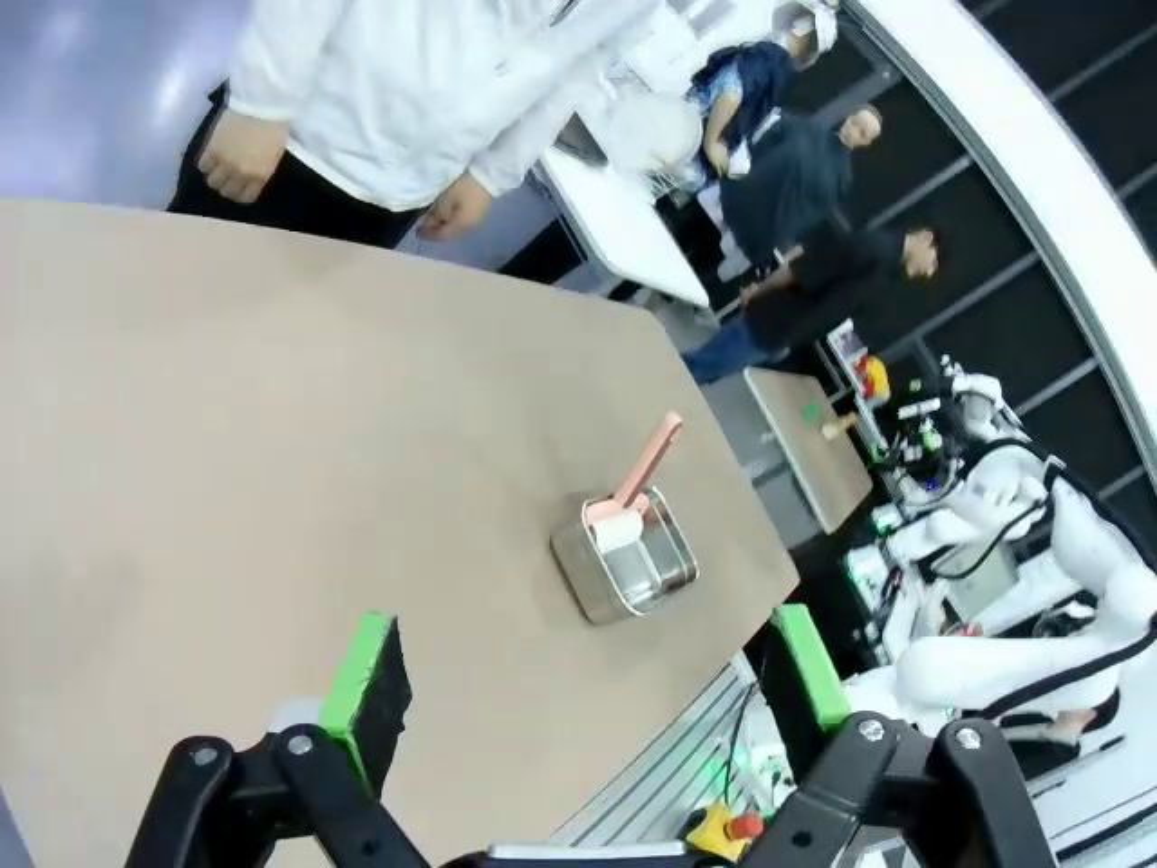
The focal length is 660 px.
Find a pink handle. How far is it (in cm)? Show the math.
Location: (633, 487)
Endpoints: (620, 504), (677, 416)
Span in pixels = sqrt((677 - 620)^2 + (504 - 416)^2) = 105 px
Physical span ≈ 10.8 cm
Distance = focal length * physical span / span in pixels = 660 * 10.8 / 105 = 67.9 cm
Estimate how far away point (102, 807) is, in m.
0.24
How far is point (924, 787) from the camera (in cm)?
9.0
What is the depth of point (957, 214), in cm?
360.8
